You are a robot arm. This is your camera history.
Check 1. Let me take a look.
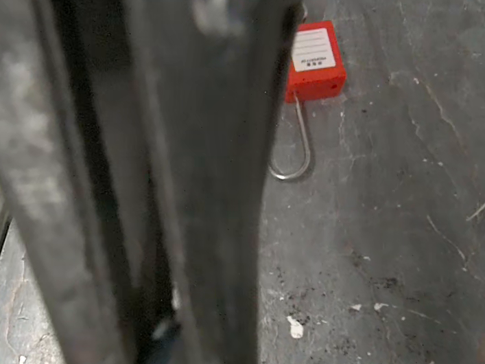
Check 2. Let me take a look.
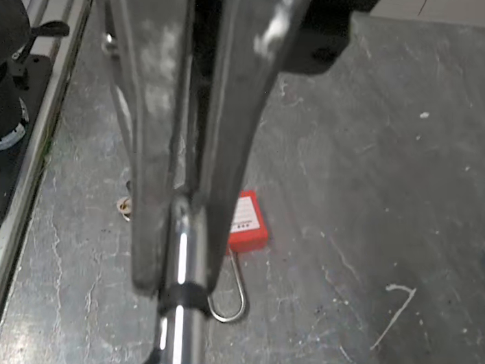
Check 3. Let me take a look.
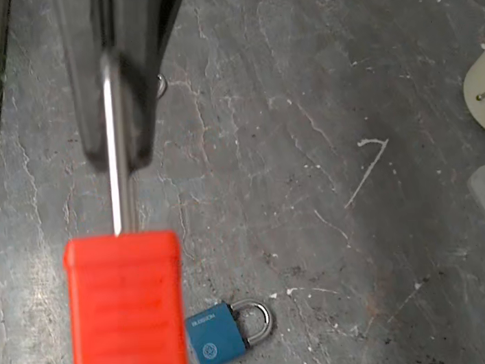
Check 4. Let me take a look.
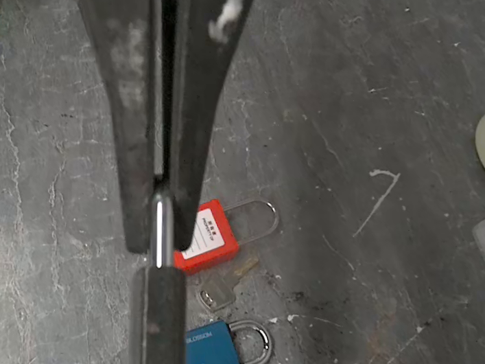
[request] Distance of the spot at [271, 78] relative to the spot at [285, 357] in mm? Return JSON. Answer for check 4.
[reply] {"value_mm": 218}
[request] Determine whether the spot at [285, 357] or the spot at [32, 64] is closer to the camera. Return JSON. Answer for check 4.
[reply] {"value": "spot at [285, 357]"}
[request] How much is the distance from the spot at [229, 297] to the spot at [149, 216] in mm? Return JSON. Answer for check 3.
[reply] {"value_mm": 90}
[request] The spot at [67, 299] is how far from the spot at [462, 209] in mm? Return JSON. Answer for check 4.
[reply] {"value_mm": 311}
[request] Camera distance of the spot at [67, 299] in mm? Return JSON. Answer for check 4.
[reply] {"value_mm": 291}
